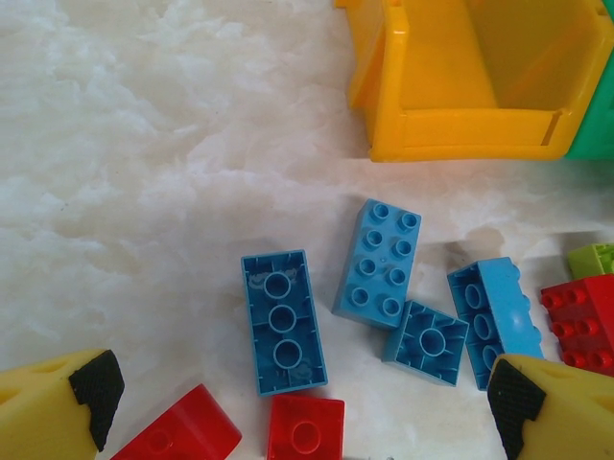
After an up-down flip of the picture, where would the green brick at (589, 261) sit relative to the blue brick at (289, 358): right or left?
right
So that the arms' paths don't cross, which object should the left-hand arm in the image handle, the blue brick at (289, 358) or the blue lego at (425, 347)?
the blue brick
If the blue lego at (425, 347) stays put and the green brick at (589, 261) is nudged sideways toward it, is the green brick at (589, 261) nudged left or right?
left
